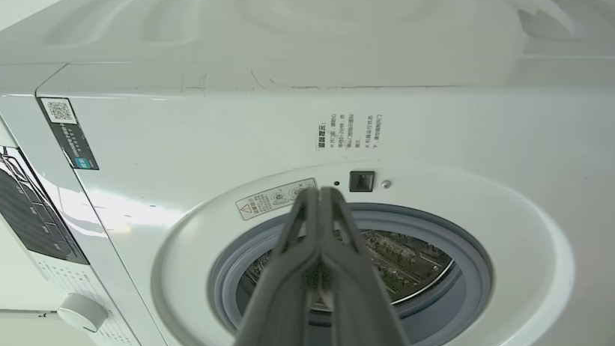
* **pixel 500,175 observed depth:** 30 cm
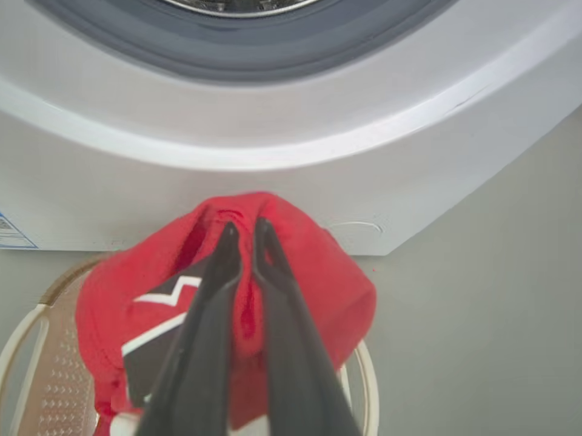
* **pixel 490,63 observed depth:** 23 cm
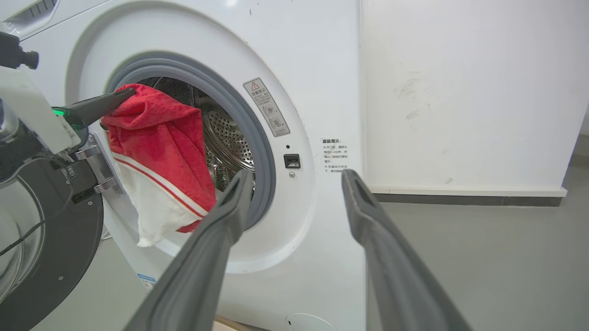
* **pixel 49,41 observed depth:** 34 cm
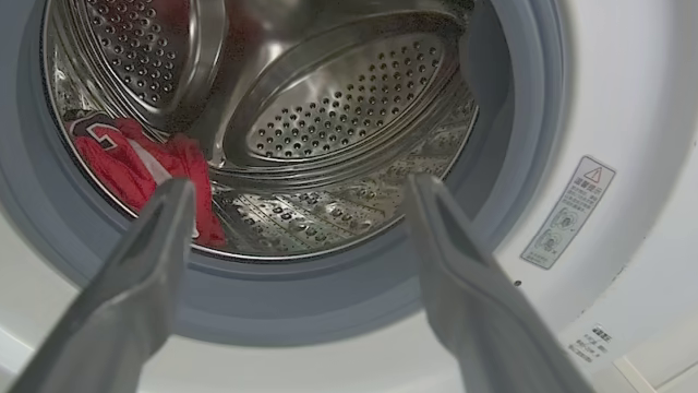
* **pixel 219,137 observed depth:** 73 cm
